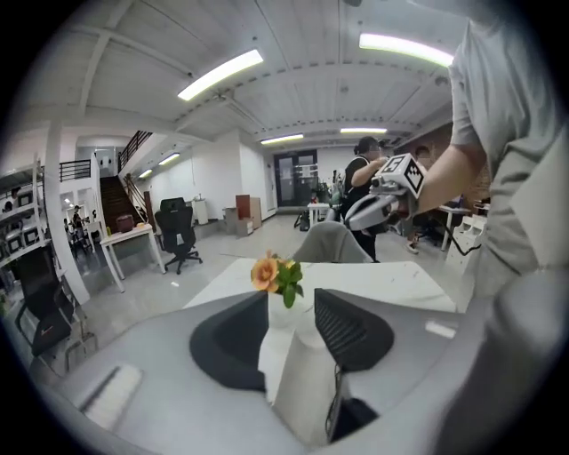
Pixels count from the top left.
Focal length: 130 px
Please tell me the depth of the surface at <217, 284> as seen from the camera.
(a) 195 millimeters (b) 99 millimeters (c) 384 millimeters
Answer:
c
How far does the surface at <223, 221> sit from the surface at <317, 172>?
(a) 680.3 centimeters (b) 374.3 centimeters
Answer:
b
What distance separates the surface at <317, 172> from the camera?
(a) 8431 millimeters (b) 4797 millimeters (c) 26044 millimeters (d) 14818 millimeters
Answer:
b
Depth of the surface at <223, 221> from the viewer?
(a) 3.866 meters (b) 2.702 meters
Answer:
a
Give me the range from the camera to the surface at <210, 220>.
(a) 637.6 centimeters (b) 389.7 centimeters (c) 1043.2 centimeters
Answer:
b
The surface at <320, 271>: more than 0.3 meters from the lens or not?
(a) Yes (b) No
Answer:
a
